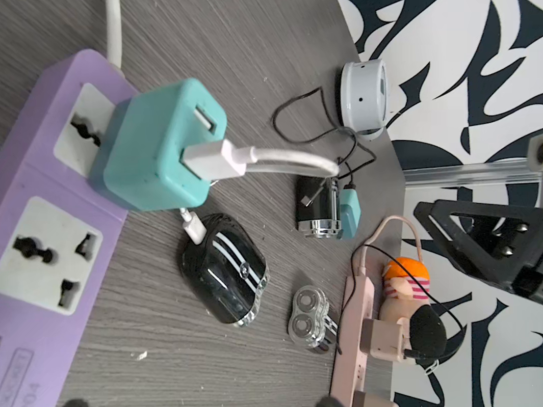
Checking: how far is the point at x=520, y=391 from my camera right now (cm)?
About 72.4 centimeters from the camera.
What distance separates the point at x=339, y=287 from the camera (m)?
Close to 0.487 meters.
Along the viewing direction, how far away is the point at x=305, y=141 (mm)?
Maybe 394 millimeters.
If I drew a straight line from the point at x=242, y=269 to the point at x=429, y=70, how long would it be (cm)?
About 58.5 centimeters, straight-line.
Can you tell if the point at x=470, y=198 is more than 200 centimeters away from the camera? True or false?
false
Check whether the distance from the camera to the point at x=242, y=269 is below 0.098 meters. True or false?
false
